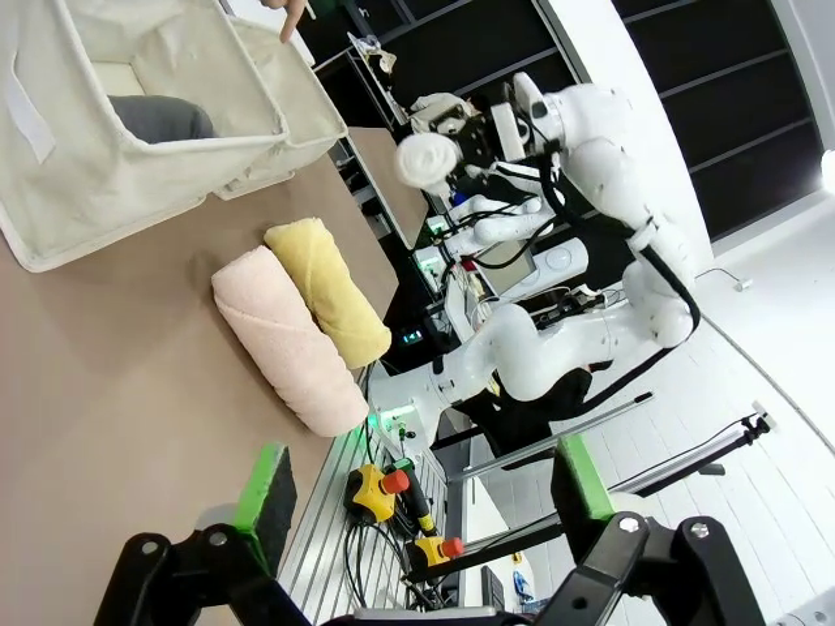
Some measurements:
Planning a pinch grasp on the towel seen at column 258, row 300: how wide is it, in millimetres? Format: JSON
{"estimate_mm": 72}
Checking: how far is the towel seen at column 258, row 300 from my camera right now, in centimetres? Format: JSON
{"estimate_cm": 43.3}
